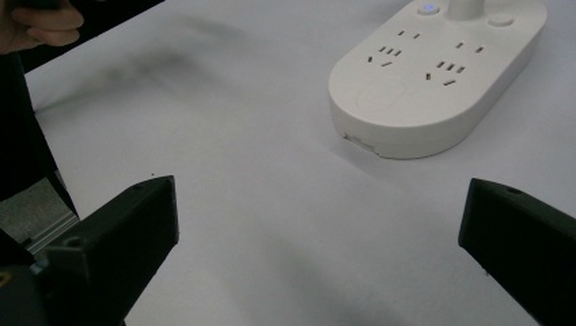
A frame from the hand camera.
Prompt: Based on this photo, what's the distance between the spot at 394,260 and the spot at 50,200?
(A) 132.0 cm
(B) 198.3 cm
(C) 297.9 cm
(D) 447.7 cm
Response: (A)

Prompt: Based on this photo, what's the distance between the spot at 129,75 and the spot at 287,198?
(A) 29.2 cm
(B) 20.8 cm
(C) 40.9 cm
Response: (A)

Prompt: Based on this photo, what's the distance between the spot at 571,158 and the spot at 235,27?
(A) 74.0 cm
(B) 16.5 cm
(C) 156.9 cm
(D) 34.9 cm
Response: (D)

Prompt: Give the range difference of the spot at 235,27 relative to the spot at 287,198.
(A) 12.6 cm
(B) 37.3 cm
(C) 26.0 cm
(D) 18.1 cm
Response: (D)

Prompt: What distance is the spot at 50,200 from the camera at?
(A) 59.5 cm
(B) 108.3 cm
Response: (B)

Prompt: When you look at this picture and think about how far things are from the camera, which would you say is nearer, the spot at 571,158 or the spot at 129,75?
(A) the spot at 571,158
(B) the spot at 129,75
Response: (A)

